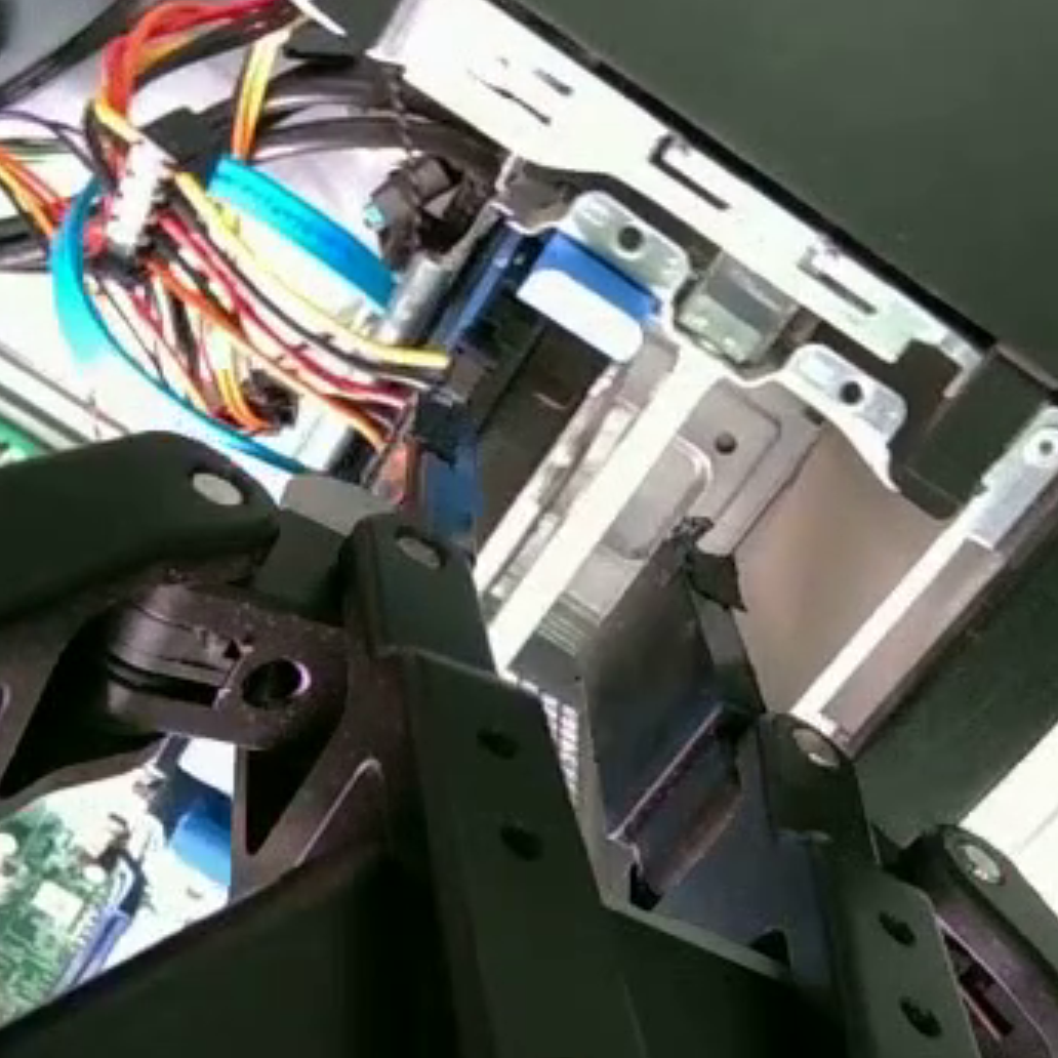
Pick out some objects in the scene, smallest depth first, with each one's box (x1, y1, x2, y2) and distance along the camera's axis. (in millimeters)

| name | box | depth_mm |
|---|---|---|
| black cable | [209, 62, 480, 138] | 237 |
| black cable | [252, 111, 501, 175] | 240 |

